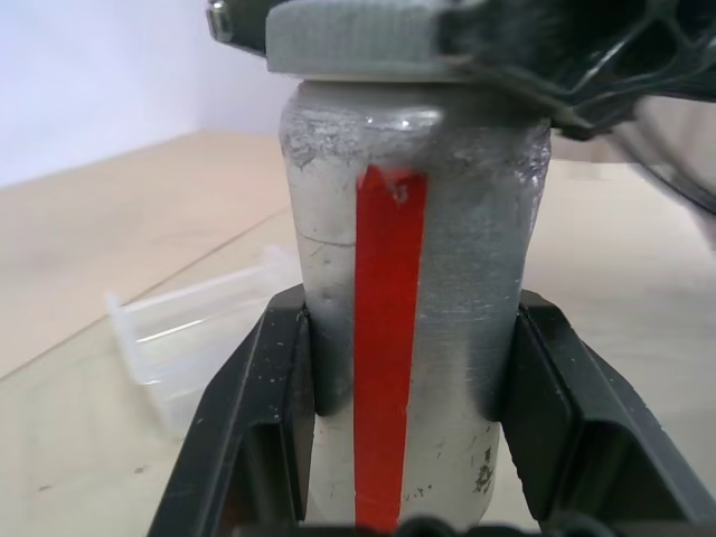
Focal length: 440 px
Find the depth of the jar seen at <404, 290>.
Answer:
6.5 cm
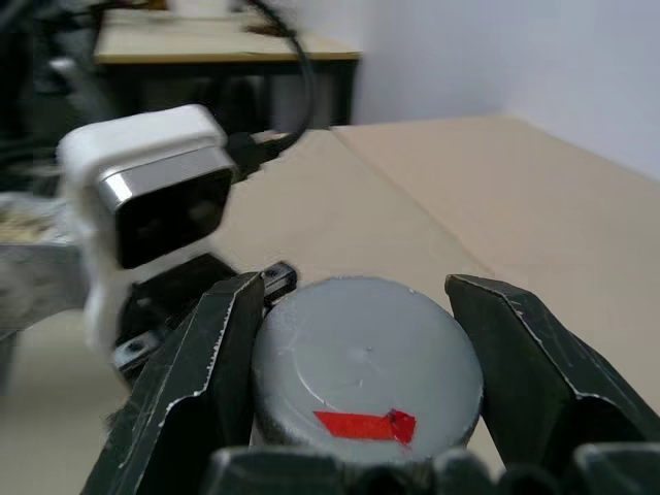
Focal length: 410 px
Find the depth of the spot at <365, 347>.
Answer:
8.1 cm
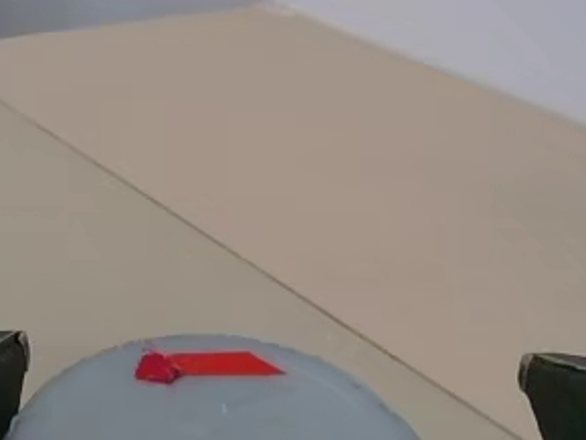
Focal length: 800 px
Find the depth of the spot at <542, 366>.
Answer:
10.0 cm
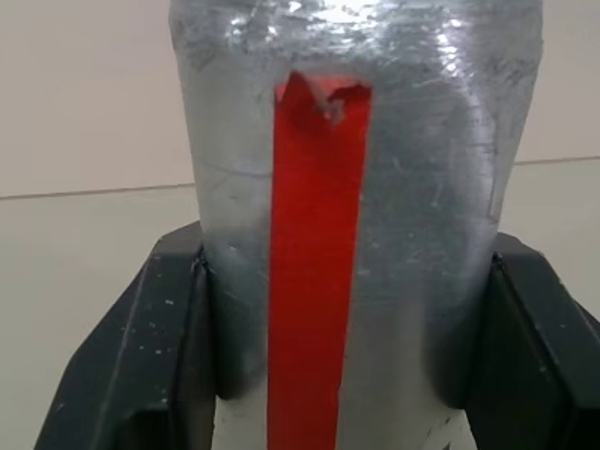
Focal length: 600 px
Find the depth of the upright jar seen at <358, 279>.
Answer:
6.6 cm
